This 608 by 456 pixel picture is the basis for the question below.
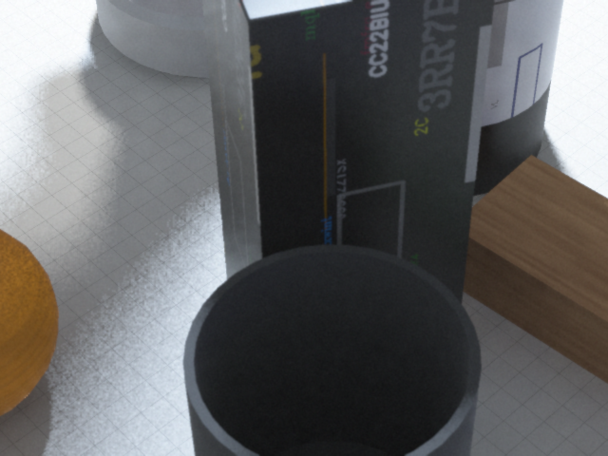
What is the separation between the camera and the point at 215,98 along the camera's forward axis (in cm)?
44.4

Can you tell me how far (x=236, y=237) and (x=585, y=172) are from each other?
18.4 centimetres

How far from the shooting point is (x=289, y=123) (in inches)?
14.92

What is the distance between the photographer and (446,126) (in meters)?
0.397

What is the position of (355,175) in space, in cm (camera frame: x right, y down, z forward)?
(1.5, -1.6, 40.1)

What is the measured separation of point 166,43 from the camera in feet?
1.995

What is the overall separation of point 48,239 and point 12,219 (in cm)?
2.0

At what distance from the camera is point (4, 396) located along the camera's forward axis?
465mm

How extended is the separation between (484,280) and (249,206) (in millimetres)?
135

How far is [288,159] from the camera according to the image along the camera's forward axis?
389mm

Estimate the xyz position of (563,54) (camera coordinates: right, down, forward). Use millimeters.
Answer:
(122, -82, 632)

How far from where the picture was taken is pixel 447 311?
39.6cm

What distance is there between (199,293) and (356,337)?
0.115 m

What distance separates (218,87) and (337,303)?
0.078 m

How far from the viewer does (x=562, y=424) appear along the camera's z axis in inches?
19.27

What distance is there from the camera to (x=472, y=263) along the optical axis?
51.8 centimetres

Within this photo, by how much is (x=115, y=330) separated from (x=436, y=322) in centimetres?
16.2

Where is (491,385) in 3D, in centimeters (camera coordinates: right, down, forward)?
(7.0, 5.9, 50.2)
